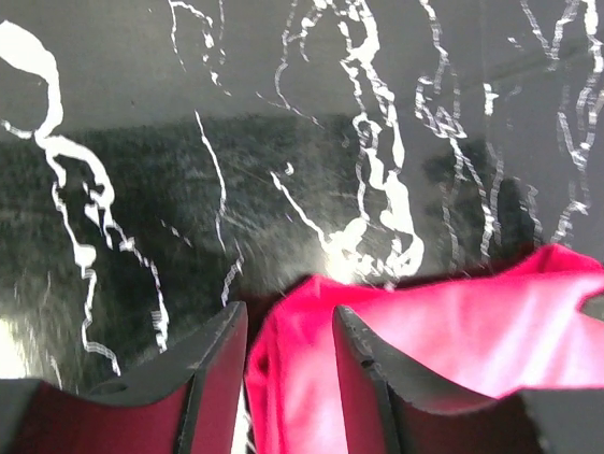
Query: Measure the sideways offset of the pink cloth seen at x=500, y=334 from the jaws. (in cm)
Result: 10.3 right
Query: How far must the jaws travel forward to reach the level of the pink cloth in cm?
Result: 2.4
